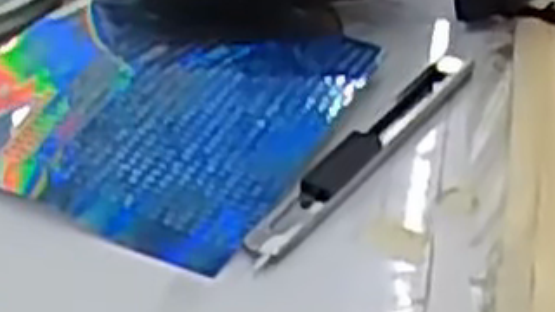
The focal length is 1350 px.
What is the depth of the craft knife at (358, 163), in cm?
40.1
